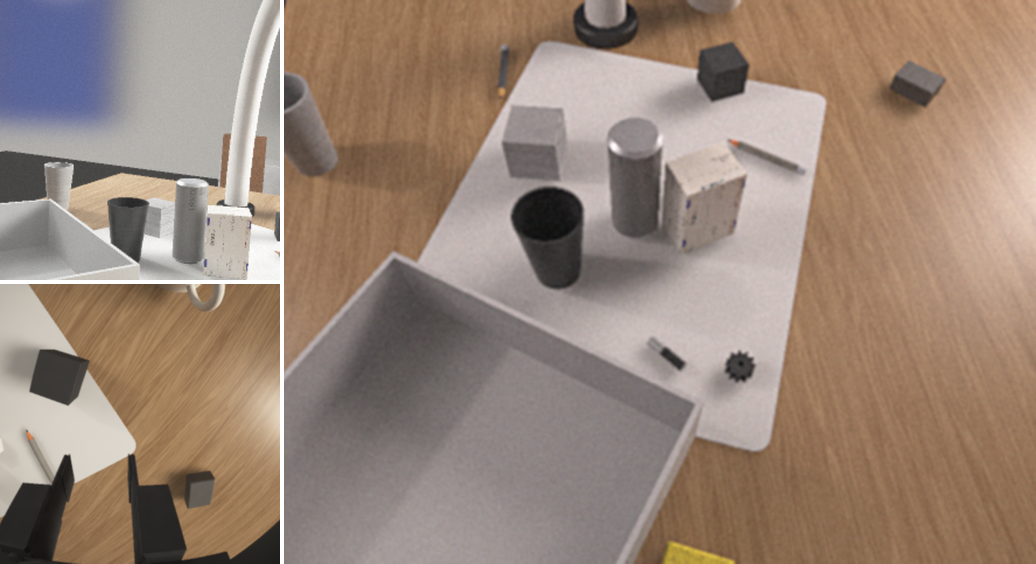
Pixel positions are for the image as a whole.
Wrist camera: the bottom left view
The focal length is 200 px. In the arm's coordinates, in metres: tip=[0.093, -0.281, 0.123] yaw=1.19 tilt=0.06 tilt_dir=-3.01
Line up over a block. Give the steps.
Block: at (58, 376)
Where the gripper would land: (114, 400)
Offset right in the image ≈ -0.053 m
Offset up in the image ≈ 0.040 m
Image right, in the arm's axes = (cos(yaw), sin(yaw)) = (cos(1.19), sin(1.19)) = (0.372, 0.928)
Image up, in the arm's axes = (-sin(yaw), cos(yaw)) = (-0.928, 0.372)
Move = offset right × image right + offset up × image up = -0.053 × (0.372, 0.928) + 0.040 × (-0.928, 0.372) = (-0.057, -0.034) m
Target = tip + move = (0.093, -0.281) + (-0.057, -0.034) = (0.036, -0.315) m
Length of the move = √((-0.057)² + (-0.034)²) = 0.066 m
Lined up to begin with (within 0.02 m)? 0.066 ≥ 0.02, so no
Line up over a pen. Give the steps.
Pen: at (40, 456)
Where the gripper would land: (114, 400)
Offset right in the image ≈ -0.110 m
Offset up in the image ≈ -0.077 m
Image right, in the arm's axes = (cos(yaw), sin(yaw)) = (cos(1.19), sin(1.19)) = (0.372, 0.928)
Image up, in the arm's axes = (-sin(yaw), cos(yaw)) = (-0.928, 0.372)
Move = offset right × image right + offset up × image up = -0.110 × (0.372, 0.928) + (-0.077) × (-0.928, 0.372) = (0.031, -0.131) m
Target = tip + move = (0.093, -0.281) + (0.031, -0.131) = (0.124, -0.412) m
Length of the move = √(0.031² + (-0.131)²) = 0.135 m
Lined up to begin with (within 0.02 m)? 0.135 ≥ 0.02, so no
